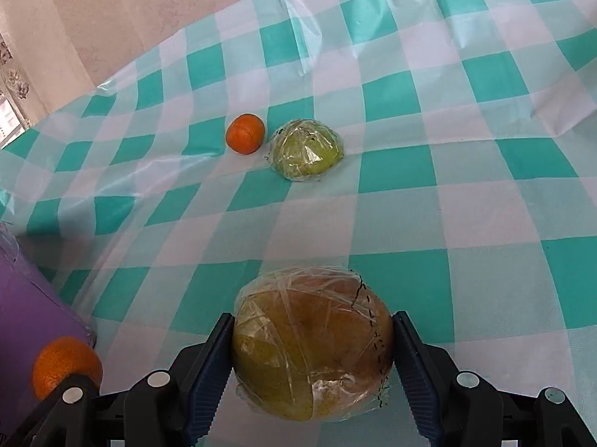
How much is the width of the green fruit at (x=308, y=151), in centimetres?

About 6.1 cm.

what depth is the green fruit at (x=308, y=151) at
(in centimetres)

About 24.3 cm.

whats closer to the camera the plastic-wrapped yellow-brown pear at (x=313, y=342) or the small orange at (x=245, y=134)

The plastic-wrapped yellow-brown pear.

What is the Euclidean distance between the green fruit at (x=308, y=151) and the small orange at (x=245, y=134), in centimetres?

About 9.6 cm.

